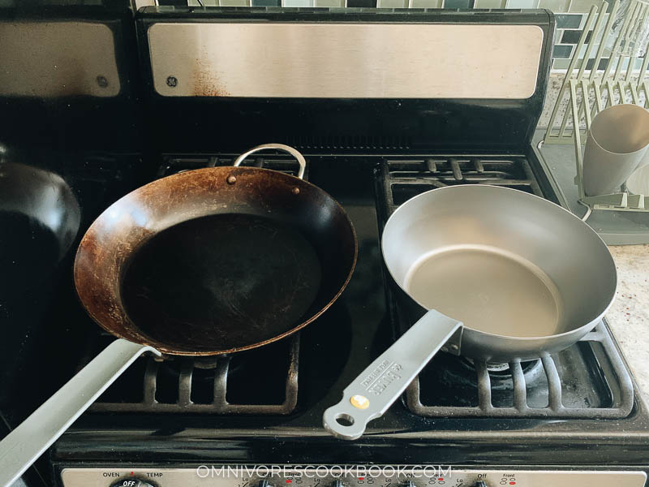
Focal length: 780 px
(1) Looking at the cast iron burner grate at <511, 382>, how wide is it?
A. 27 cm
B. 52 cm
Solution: A.
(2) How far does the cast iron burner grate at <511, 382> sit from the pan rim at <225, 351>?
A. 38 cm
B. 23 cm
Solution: A.
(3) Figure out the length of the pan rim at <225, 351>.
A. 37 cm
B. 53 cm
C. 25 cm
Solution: A.
